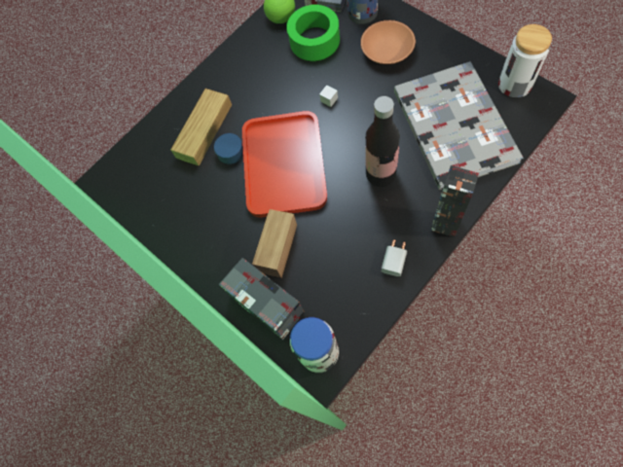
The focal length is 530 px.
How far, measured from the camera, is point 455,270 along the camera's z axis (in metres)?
1.68

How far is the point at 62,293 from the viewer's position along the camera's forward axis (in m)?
1.79

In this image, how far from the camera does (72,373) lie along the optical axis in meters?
1.69

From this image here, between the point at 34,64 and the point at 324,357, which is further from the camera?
the point at 34,64

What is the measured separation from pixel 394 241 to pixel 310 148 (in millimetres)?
267

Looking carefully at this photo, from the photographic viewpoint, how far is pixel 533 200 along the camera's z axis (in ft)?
5.71

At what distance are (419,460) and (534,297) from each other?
23.83 inches

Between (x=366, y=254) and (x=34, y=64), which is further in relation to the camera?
(x=34, y=64)

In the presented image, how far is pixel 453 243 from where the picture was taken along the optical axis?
0.97 metres

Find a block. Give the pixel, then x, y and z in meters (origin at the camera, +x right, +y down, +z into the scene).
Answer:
(274, 243), at (-0.066, 0.019, 0.955)

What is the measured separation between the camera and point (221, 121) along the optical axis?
44.04 inches

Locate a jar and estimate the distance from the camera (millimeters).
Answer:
(525, 60), 969 millimeters

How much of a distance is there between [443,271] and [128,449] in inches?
43.76

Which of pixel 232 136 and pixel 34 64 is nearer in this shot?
pixel 232 136

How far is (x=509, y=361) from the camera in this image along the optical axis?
1.56 metres

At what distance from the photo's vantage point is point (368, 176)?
1021mm

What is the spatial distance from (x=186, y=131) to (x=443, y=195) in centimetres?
54.7

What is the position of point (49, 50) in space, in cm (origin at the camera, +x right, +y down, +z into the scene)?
(-109.9, -76.8, 220.3)

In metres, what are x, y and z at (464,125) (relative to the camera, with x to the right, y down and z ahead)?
(0.303, -0.215, 1.041)

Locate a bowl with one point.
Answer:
(387, 42)
